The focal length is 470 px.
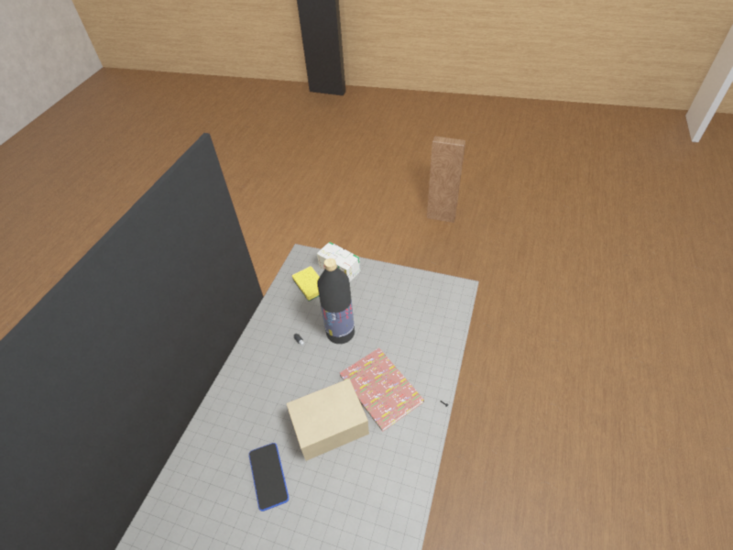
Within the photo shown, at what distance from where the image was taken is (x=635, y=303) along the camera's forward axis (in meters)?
2.428

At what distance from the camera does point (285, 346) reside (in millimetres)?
1390

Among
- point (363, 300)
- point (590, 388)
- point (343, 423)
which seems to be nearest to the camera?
point (343, 423)

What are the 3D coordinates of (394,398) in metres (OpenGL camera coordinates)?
(0.075, -0.331, -1.250)

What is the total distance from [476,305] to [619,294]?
763 mm

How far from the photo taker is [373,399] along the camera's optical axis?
4.103ft

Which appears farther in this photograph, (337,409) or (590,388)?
(590,388)

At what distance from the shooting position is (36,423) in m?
1.044

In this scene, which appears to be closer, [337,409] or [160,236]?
[337,409]

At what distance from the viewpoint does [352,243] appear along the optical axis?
2.814 meters

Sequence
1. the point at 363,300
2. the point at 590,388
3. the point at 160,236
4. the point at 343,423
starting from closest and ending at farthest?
the point at 343,423
the point at 160,236
the point at 363,300
the point at 590,388

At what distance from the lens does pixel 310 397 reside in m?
1.187

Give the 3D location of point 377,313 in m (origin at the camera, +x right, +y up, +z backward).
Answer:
(0.033, -0.122, -1.456)

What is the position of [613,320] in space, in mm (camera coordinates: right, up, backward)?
(1254, -230, -2366)

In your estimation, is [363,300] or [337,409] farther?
[363,300]

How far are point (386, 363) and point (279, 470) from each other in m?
0.395

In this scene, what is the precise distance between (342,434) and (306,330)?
38.4cm

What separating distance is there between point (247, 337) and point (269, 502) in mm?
490

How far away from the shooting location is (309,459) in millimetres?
1164

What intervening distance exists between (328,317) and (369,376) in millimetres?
200

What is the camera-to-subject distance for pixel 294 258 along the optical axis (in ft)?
5.355

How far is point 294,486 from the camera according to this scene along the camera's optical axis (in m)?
1.125

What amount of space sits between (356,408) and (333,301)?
280 millimetres
